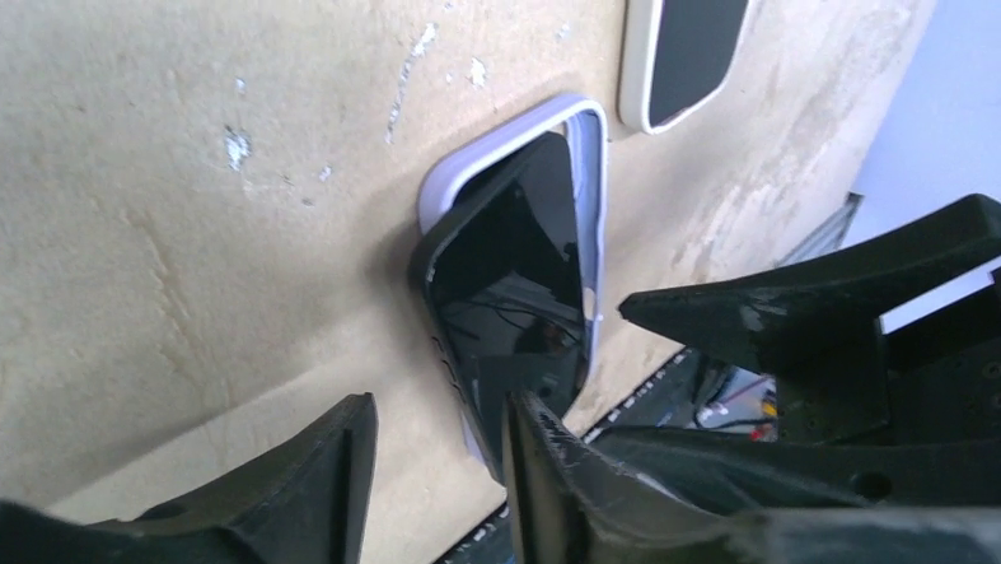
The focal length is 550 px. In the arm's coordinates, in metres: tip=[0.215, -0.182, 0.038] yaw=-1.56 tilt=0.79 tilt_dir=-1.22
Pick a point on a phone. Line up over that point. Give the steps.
Phone: at (494, 264)
Where the gripper would land: (367, 346)
Offset right in the picture ≈ 0.038 m
Offset up in the picture ≈ 0.022 m
Picture right, in the arm's axes = (cos(yaw), sin(yaw)) = (cos(-1.56), sin(-1.56)) = (0.011, -1.000)
Picture up, in the arm's axes = (-sin(yaw), cos(yaw)) = (1.000, 0.011)
Move = offset right × picture right + offset up × picture up = 0.038 × (0.011, -1.000) + 0.022 × (1.000, 0.011) = (0.022, -0.038) m
Goal = tip + move = (0.215, -0.182) + (0.022, -0.038) = (0.237, -0.220) m
Distance to move = √(0.022² + (-0.038)²) = 0.044 m
Lined up already (within 0.02 m)? 0.044 ≥ 0.02, so no
